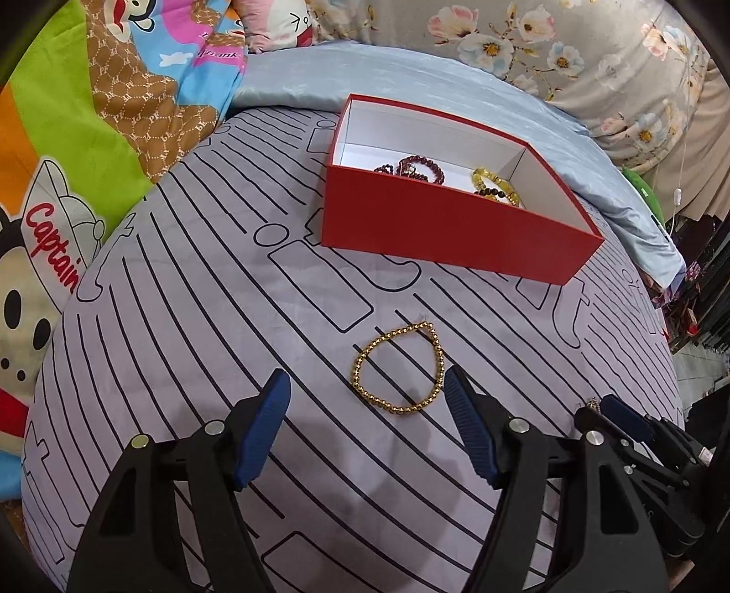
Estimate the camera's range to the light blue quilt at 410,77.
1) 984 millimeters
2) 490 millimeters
2
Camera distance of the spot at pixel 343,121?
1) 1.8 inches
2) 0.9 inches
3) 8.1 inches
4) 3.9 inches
3
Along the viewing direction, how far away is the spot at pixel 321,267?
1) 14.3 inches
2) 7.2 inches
2
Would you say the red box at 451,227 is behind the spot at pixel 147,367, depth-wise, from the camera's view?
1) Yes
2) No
1
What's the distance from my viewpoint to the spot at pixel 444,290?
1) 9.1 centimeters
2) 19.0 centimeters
2
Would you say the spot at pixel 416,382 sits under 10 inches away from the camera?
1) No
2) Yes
2
